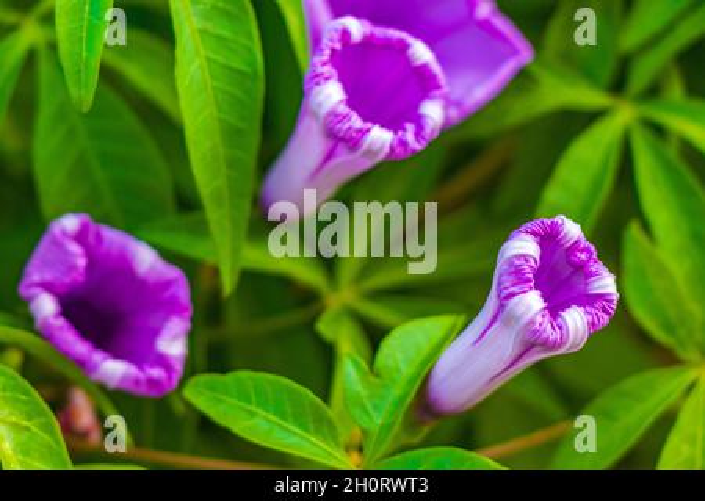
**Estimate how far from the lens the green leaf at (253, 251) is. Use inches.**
17.1 inches

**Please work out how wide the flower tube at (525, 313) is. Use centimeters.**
1.9 centimeters

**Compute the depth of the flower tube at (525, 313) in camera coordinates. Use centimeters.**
37.3 centimeters

